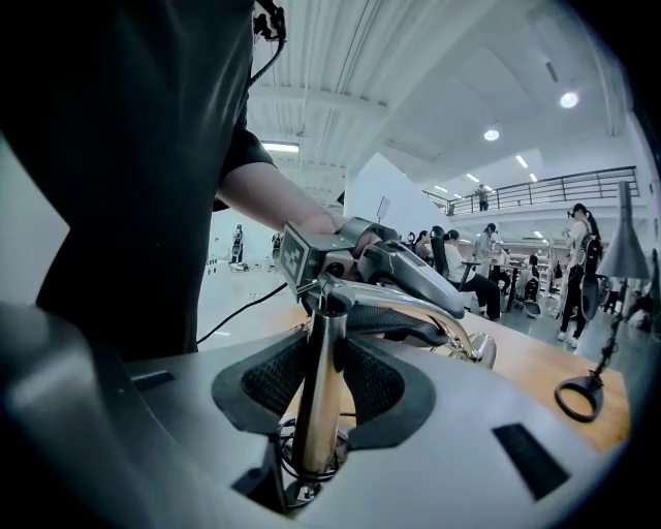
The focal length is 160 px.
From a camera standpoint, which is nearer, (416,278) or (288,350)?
(288,350)

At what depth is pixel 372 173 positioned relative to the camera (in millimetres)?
2898

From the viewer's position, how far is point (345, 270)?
145mm

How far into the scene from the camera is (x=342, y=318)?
9.1 cm

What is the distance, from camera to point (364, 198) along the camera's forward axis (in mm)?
2957

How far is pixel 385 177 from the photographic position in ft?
9.76

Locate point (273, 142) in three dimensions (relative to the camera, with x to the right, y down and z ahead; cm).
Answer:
(-87.2, -186.2, 200.3)

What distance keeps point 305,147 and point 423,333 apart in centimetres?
329.8

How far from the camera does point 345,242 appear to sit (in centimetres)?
16.1

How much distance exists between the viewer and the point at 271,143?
199.5 cm

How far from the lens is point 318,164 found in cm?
312.1

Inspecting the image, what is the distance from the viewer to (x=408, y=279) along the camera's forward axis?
12.6 centimetres

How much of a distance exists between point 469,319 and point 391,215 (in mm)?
2943

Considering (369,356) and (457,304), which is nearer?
(369,356)

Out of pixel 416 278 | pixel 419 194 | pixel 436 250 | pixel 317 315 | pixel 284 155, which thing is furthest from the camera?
pixel 419 194

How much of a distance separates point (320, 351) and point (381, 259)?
4.00 inches

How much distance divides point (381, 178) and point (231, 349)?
3.59m

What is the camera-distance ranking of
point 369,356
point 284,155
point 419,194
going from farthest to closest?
1. point 419,194
2. point 284,155
3. point 369,356

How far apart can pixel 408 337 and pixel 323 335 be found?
88mm

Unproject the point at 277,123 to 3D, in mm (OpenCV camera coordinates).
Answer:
(-797, -2122, 1865)

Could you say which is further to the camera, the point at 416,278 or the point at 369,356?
the point at 416,278

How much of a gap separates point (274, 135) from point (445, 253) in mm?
3226

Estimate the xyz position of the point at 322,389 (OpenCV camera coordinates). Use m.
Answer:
(-0.004, 0.084, 0.086)
